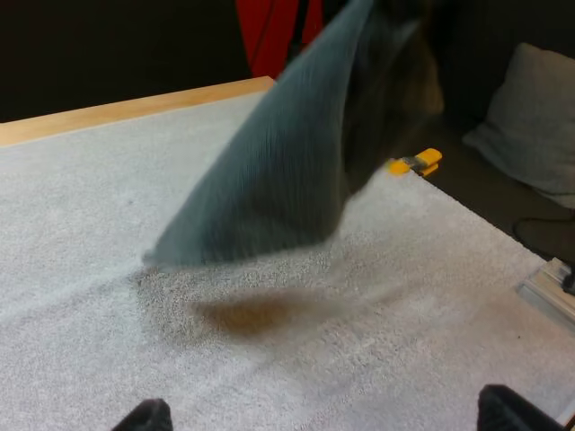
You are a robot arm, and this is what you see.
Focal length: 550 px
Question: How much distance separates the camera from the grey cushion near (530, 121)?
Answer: 1.213 m.

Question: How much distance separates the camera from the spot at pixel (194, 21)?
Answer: 1.335 m.

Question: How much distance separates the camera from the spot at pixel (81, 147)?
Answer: 0.681 m.

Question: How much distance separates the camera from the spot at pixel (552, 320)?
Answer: 0.585 m.

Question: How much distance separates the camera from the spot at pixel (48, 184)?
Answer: 0.612 m.

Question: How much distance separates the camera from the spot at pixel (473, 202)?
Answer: 1.118 m.

